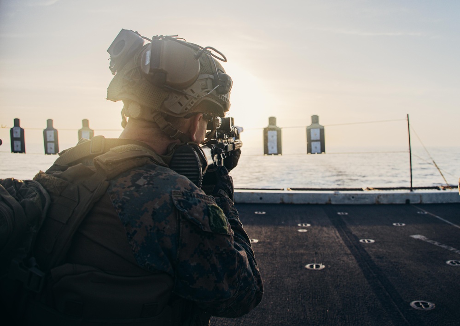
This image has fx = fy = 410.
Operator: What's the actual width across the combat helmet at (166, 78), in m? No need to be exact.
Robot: Probably around 0.27 m.
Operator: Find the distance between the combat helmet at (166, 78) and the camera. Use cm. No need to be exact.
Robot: 88 cm or so.
